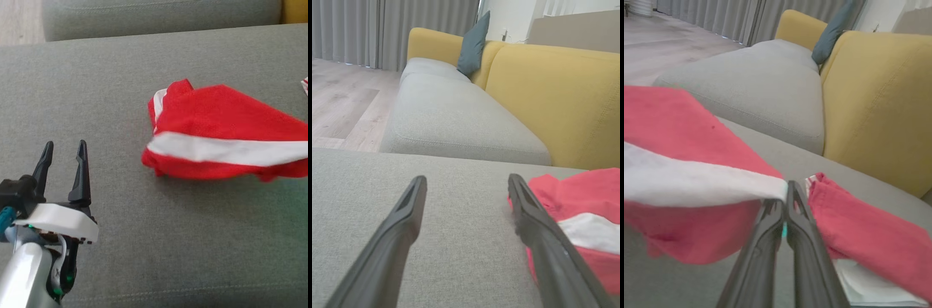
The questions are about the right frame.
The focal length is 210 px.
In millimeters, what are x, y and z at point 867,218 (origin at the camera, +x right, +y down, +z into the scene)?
(121, 87, 274)

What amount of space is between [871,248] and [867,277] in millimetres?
33

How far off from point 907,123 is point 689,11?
403.2cm

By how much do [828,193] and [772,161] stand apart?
12.4 cm

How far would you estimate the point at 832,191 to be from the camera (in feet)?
0.94

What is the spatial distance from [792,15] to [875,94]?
2.52 metres

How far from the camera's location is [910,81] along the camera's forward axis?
471mm

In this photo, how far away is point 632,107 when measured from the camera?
0.19 m

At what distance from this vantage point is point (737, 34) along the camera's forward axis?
351.0 centimetres

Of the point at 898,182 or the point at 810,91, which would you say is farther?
the point at 810,91

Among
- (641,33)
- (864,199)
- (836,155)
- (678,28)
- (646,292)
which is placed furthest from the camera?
(678,28)

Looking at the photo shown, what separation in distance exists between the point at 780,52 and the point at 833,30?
441 mm

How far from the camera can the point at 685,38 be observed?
2603 mm

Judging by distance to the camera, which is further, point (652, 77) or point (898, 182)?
point (652, 77)

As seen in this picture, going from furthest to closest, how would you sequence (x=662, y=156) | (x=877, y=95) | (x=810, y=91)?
(x=810, y=91) > (x=877, y=95) > (x=662, y=156)

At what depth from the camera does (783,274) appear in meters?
0.21

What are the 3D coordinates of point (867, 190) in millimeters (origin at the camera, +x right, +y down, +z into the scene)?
(182, 74, 421)

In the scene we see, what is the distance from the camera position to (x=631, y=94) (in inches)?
8.15

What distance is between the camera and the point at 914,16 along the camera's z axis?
1.25 m

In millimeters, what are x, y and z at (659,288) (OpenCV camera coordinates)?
(-102, 116, 171)

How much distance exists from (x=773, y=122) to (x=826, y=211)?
0.41 m

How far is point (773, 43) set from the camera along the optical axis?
191.0 centimetres
